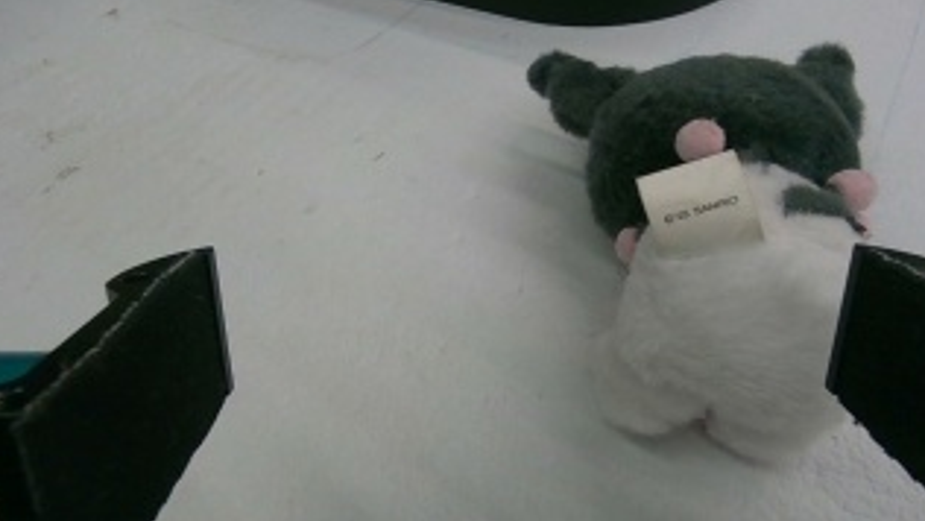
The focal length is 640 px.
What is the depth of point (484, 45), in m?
0.271
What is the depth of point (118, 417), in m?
0.067
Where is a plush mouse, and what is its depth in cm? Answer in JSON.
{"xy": [762, 106], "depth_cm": 14.0}
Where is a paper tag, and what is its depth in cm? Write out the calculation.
Pixel: (695, 194)
Endpoints: (651, 222), (749, 194)
Size in the image = sqrt((749 - 651)^2 + (222 - 194)^2) = 102 px
Physical size ≈ 1.7 cm
Depth = focal length * physical size / size in the image = 640 * 1.7 / 102 = 10.7 cm
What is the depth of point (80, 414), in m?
0.061
